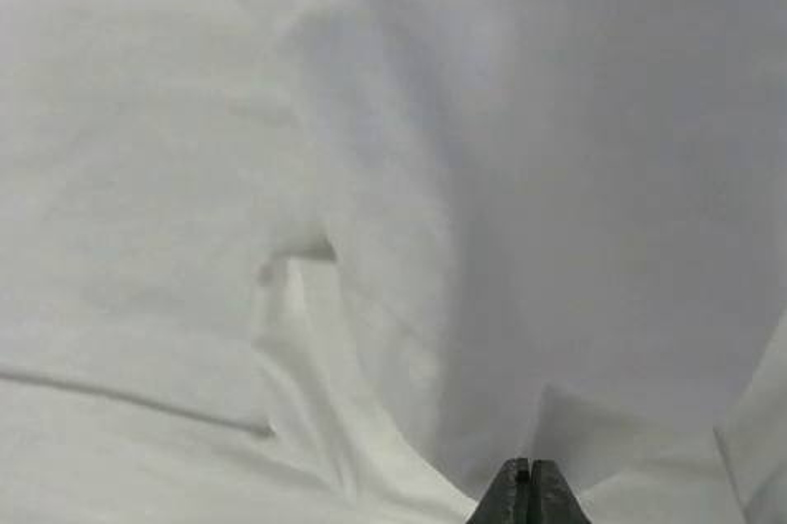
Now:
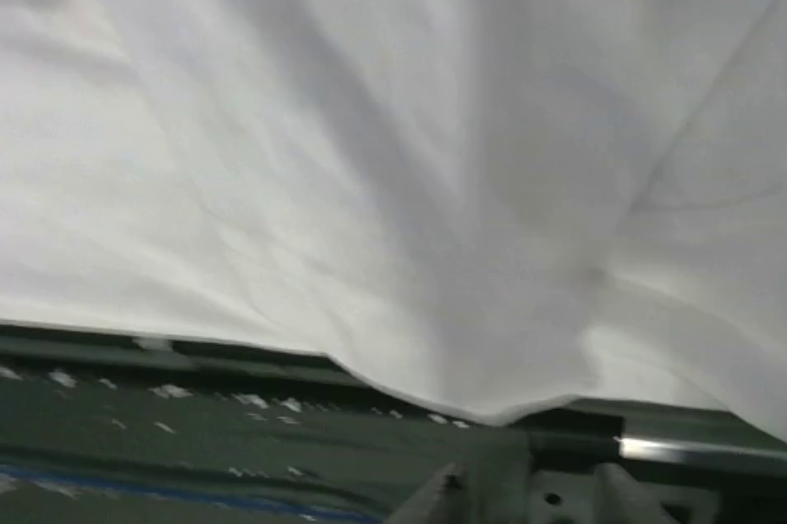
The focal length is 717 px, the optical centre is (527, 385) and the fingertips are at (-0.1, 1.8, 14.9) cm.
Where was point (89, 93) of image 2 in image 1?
[269, 483]
